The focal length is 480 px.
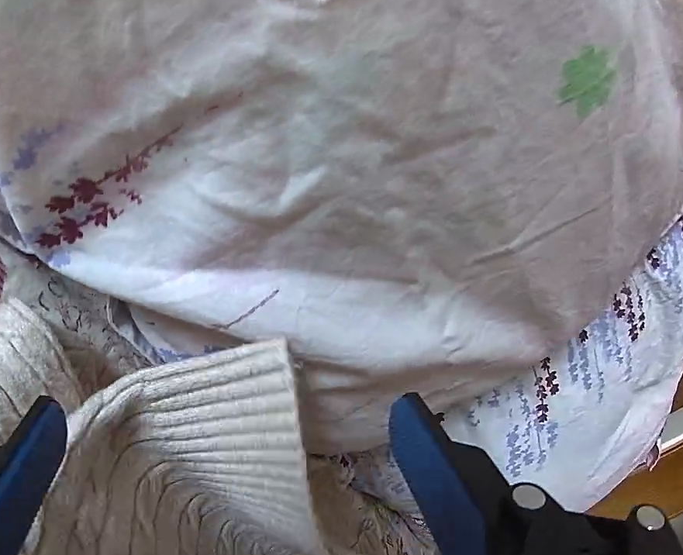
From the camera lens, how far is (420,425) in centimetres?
10.3

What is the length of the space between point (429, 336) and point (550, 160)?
74 mm

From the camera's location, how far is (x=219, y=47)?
3.42 inches

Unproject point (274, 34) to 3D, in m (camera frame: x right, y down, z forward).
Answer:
(-0.012, -0.050, 0.088)

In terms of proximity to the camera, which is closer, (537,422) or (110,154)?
(110,154)

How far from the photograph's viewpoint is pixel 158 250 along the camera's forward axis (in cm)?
12.5

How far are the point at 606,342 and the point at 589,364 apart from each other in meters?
0.021

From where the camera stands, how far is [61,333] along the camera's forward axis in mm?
147

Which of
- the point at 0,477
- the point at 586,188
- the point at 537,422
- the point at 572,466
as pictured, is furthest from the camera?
the point at 572,466

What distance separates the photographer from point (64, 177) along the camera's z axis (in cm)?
10.5

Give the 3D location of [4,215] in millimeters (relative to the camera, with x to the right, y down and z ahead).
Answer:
(-107, -21, 125)

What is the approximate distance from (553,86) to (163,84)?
101 millimetres

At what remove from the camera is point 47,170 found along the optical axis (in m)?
0.101

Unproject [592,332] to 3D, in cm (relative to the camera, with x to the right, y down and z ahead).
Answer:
(18.0, 3.7, 30.1)

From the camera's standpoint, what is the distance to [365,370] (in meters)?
0.166

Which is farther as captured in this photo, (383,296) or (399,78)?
(383,296)

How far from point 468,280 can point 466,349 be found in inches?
1.43

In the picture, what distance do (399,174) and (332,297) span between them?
0.044 m

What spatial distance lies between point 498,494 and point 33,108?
0.417 feet

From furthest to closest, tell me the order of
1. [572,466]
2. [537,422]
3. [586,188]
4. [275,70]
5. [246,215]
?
[572,466] > [537,422] > [586,188] > [246,215] > [275,70]

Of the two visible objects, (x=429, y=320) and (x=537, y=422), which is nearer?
(x=429, y=320)

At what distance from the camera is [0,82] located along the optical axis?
0.078 meters

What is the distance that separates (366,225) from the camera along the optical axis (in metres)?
0.130
